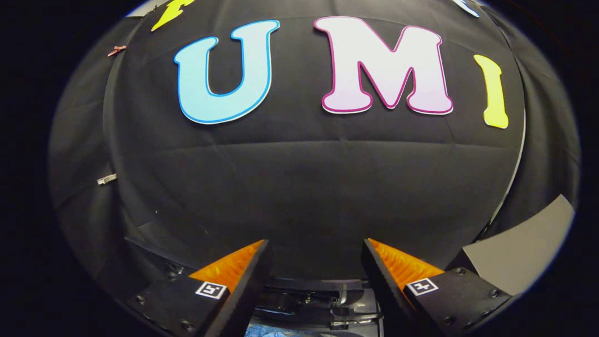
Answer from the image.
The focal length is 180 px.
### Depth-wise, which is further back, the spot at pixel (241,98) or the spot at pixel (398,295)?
spot at pixel (241,98)

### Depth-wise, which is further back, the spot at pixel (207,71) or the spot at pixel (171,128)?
spot at pixel (171,128)

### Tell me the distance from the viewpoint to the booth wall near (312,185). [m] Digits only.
0.434

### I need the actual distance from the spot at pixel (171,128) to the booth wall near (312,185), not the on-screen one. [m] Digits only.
0.438

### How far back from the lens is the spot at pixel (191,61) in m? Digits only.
0.356

